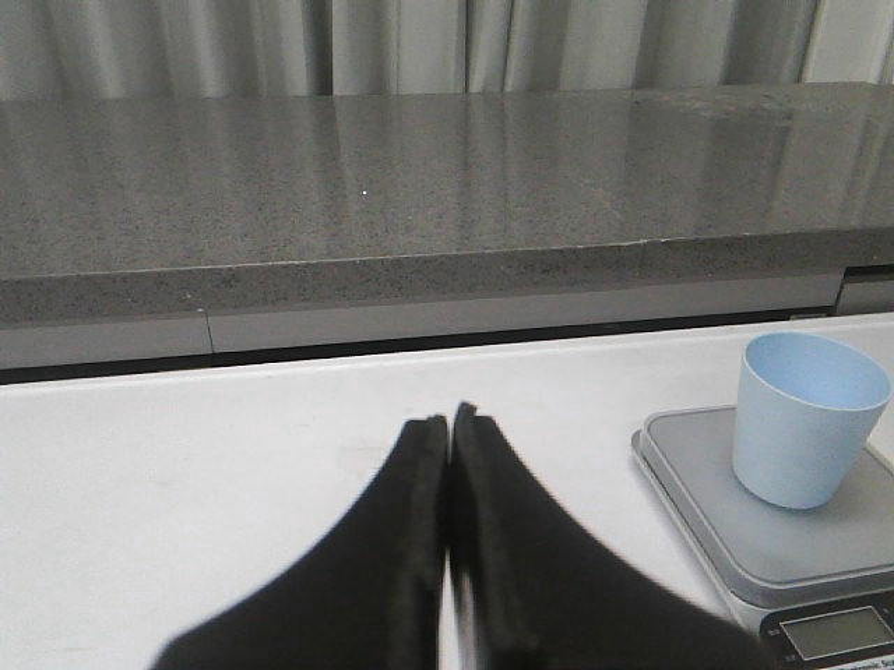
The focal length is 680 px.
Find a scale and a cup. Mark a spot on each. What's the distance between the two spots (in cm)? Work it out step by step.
Scale: pixel (802, 575), depth ~ 35.8 cm
Cup: pixel (784, 445), depth ~ 37.1 cm
Difference in the image plane ~ 6.5 cm
Depth difference = 37.1 - 35.8 = 1.3 cm
Straight-line distance = sqrt(difference in the image plane**2 + depth difference**2) = sqrt(6.5**2 + 1.3**2) = 6.6 cm
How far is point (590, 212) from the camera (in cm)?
64.9
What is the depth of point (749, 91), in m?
1.144
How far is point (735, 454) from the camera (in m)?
0.412
